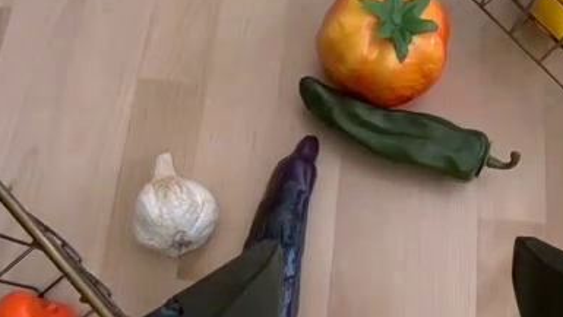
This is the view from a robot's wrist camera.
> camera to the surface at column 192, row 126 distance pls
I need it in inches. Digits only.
12.9
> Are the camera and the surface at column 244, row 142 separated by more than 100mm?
Yes
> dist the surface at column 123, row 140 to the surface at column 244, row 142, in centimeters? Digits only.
7.9
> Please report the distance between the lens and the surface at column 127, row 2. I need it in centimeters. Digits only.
35.8
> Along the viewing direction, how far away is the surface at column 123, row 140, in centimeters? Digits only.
32.9
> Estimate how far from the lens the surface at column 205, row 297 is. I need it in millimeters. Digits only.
77
